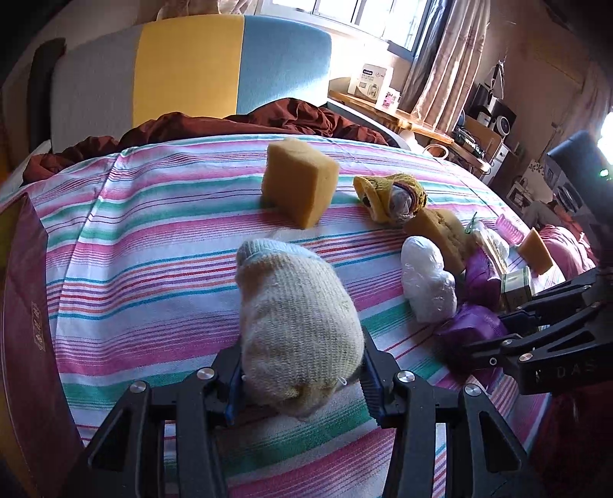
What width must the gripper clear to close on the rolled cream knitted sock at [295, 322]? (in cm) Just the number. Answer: 4.7
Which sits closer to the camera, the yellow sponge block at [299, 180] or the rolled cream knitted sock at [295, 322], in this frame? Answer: rolled cream knitted sock
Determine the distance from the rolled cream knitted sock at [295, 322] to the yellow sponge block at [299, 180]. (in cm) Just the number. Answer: 13.1
